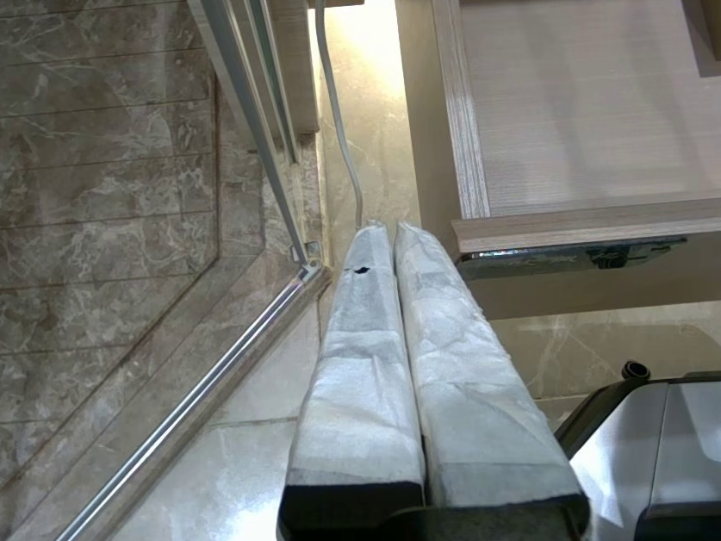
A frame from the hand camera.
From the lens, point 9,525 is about 57.9cm away.
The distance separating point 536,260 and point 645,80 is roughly 31.0cm.
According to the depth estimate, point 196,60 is 71.2cm from the camera.
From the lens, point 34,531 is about 56.8cm away.
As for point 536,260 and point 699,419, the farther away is point 699,419.
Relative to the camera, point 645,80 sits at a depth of 47.1cm.
